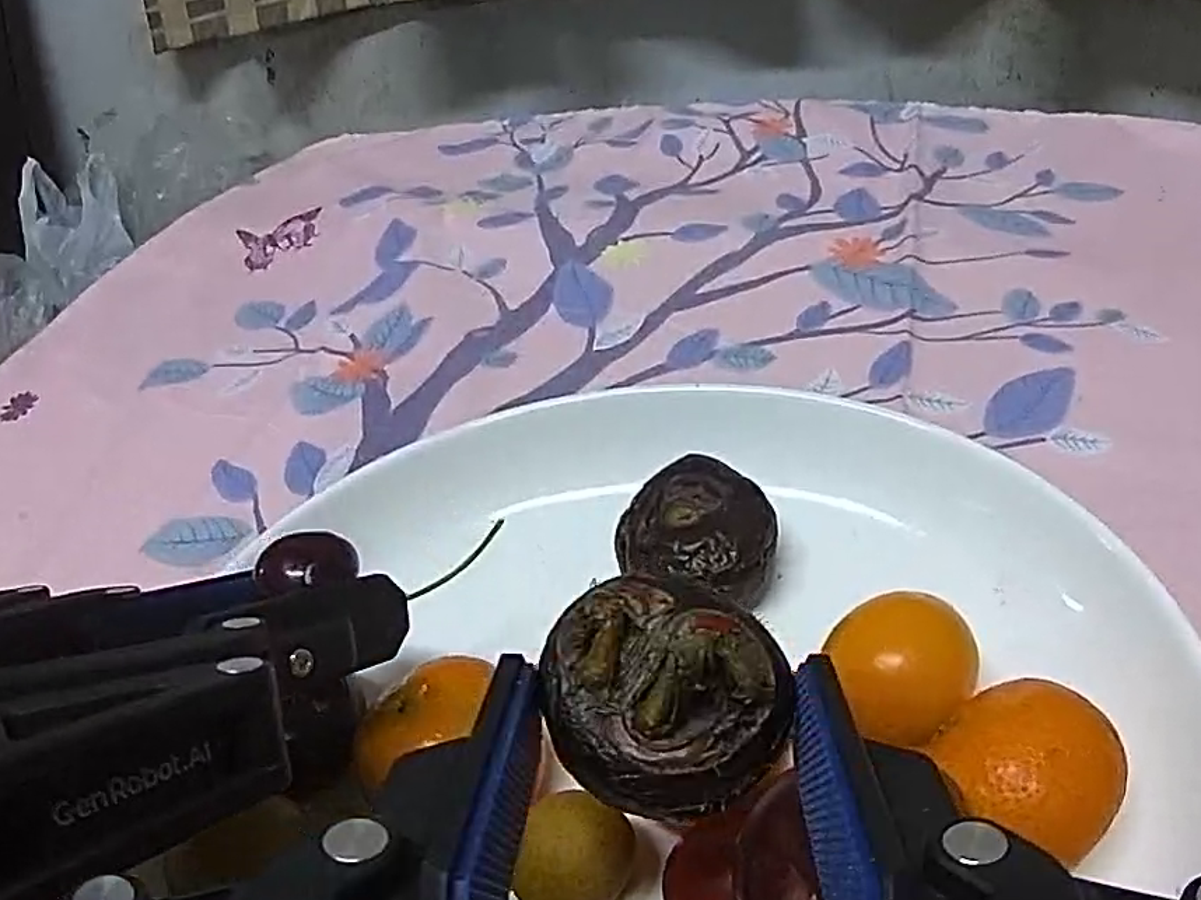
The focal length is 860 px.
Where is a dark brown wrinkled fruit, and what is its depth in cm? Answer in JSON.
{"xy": [665, 686], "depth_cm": 11.1}
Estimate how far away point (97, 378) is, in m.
0.39
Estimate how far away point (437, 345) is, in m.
0.36
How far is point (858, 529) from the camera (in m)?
0.23
